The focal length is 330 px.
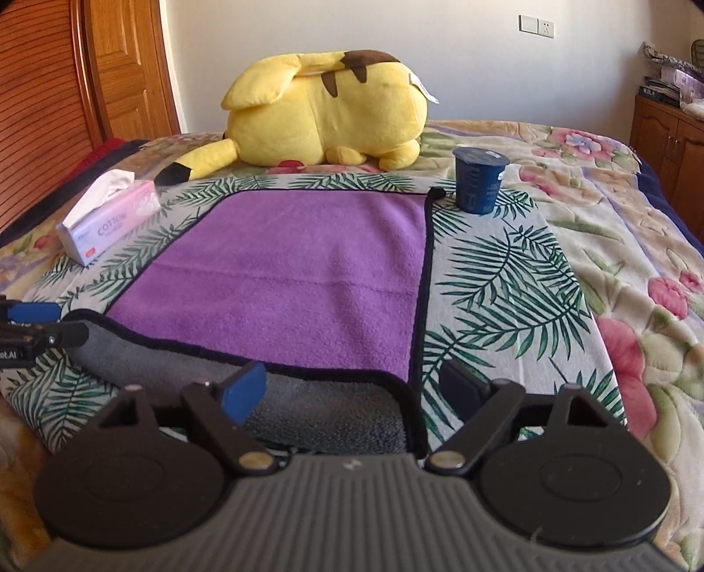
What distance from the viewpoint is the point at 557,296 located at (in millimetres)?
243

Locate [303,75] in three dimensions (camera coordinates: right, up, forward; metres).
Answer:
(-0.093, 0.391, 0.501)

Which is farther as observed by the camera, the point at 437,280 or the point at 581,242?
the point at 581,242

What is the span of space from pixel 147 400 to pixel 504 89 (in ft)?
5.351

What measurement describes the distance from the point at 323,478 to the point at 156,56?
206.8 cm

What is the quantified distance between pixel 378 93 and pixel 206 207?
1.077 ft

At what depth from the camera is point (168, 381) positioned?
0.180m

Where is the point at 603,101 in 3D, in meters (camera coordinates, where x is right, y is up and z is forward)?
(1.205, 0.904, 1.019)

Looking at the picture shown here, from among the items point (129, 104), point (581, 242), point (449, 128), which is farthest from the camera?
point (129, 104)

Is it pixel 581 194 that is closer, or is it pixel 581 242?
pixel 581 242

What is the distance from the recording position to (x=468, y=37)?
1.055 m

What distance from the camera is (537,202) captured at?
1.363ft

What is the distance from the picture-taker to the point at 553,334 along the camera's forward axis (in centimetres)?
21.4

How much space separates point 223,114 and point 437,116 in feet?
3.789

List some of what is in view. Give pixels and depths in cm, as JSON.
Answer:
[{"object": "purple towel", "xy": [291, 273], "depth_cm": 27.7}, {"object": "dark blue cup", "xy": [478, 181], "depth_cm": 32.8}]

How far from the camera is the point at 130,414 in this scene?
0.072m

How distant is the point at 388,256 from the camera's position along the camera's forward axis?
288 mm

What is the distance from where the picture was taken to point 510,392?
3.23 inches
